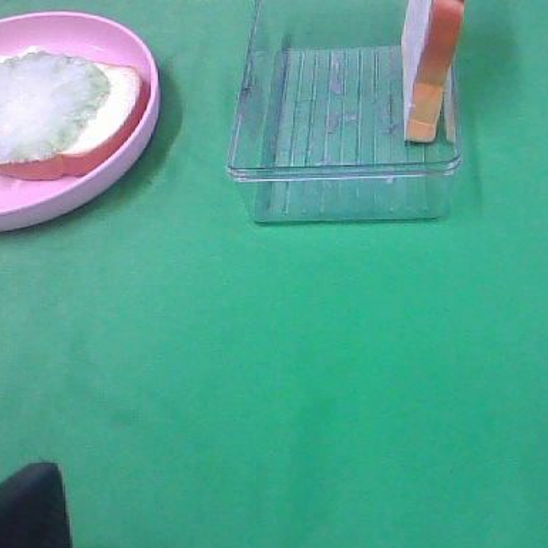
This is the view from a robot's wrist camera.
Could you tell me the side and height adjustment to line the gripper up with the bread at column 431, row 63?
For the TCP to aim directly at the bread at column 431, row 63, the required in-plane correction is 0.074 m right and 0.062 m up.
